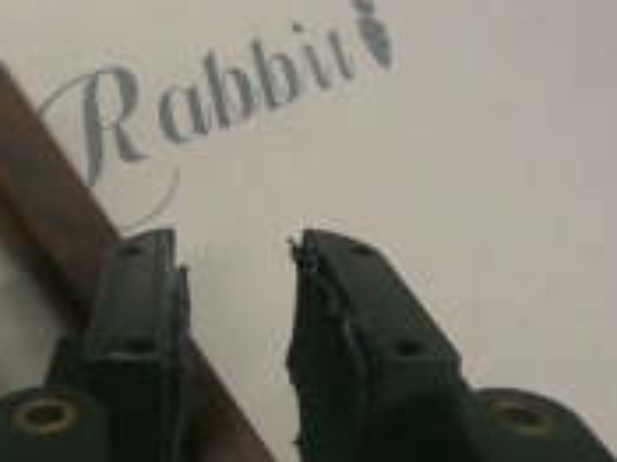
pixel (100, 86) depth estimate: 14 centimeters
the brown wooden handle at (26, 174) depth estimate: 12 centimeters
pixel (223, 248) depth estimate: 14 centimeters
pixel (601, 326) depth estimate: 18 centimeters
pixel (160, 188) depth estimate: 14 centimeters
